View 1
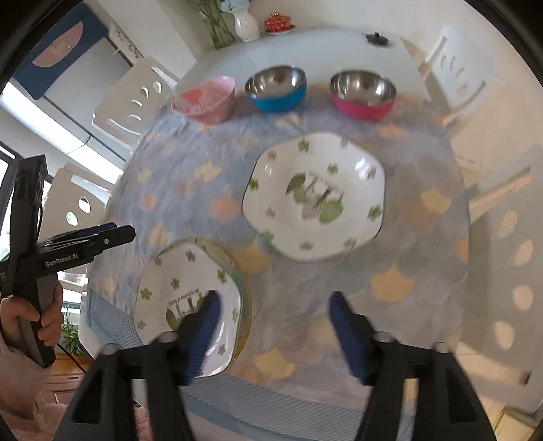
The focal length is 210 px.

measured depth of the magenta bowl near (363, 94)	12.5 inches.
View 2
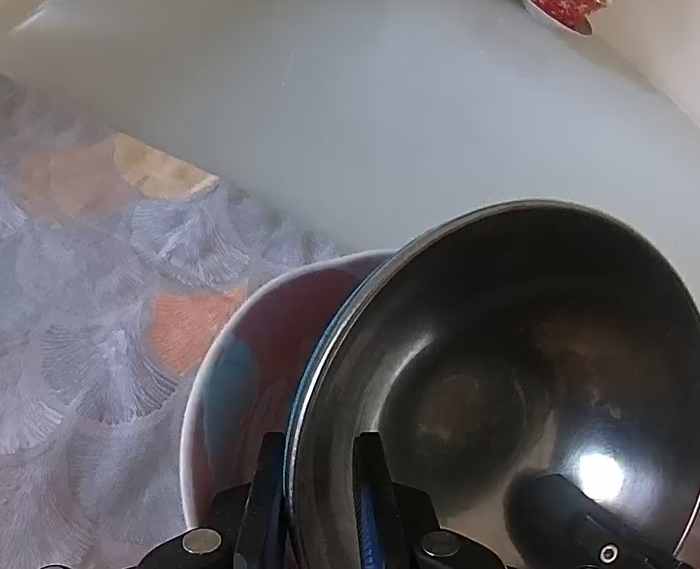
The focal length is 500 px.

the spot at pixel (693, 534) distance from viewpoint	9.6 inches.
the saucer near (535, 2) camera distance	17.3 inches.
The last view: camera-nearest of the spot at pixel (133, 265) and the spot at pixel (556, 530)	The spot at pixel (556, 530).
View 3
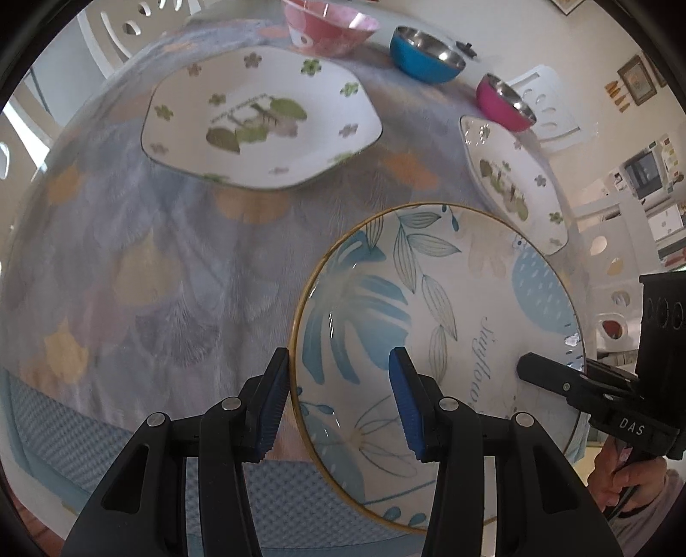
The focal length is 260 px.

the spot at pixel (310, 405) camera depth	4.2 inches.
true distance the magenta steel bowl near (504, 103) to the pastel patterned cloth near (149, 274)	18.8 inches.
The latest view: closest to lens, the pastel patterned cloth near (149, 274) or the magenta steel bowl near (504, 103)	The pastel patterned cloth.
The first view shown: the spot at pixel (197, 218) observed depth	13.3 inches.
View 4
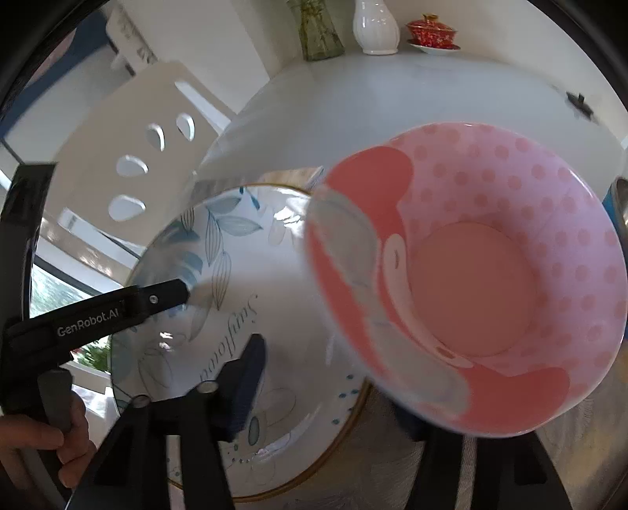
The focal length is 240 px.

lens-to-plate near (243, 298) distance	6.4 inches.
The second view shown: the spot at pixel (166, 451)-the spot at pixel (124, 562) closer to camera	The spot at pixel (124, 562).
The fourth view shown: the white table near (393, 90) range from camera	9.8 inches.
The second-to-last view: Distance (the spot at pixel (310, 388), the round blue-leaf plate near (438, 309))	3.3 inches.
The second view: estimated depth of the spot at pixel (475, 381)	5.5 inches.
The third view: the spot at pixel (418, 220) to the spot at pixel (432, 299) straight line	1.9 inches.
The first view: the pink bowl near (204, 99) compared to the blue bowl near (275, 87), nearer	The blue bowl.
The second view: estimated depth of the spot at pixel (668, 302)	4.7 inches.
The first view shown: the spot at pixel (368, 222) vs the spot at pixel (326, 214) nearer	The spot at pixel (368, 222).
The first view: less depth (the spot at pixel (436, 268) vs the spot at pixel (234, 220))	The spot at pixel (436, 268).
